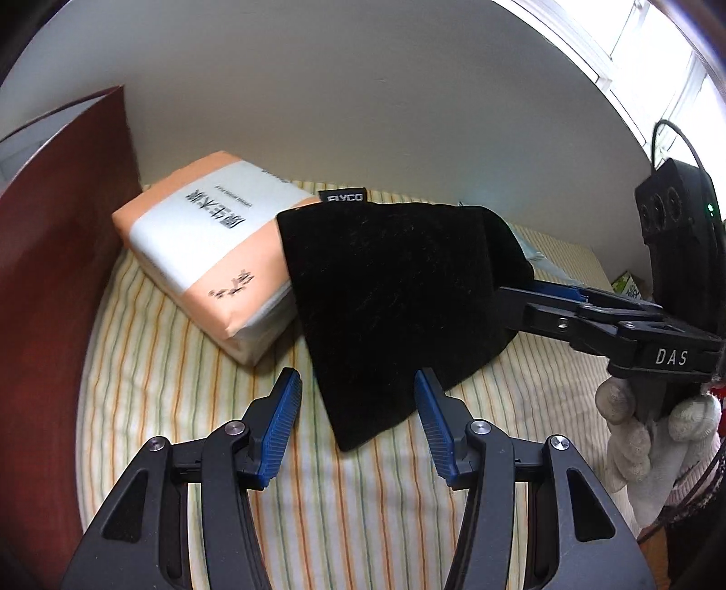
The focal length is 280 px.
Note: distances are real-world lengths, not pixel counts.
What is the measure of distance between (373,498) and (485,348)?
10.5cm

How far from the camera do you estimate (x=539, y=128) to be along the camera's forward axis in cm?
17.2

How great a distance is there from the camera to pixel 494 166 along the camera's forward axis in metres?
0.212

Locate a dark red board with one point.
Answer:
(68, 254)

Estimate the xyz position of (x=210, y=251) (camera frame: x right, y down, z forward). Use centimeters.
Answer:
(-6.3, -2.2, 10.6)

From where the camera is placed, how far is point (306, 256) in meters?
0.104

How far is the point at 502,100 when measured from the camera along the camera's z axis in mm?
154

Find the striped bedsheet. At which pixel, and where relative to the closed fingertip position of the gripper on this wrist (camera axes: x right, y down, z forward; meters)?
(182, 363), offset (-0.088, -0.004, -0.013)

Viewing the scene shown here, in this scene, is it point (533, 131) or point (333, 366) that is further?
point (533, 131)

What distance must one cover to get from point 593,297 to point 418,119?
178 mm

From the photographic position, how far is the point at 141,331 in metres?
0.118

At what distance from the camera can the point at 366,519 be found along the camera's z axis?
0.101 m

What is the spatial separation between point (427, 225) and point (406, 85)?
116 millimetres

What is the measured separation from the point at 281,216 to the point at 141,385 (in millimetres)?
109

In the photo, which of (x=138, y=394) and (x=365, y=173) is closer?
(x=138, y=394)

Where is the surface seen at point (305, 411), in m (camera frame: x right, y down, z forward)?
(-0.025, 0.052, 0.124)

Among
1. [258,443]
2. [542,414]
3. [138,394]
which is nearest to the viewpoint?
[258,443]

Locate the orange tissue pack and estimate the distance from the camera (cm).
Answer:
(209, 254), 10.5 cm

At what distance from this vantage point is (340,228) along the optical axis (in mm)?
109

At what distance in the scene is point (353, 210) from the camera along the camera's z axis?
0.112m
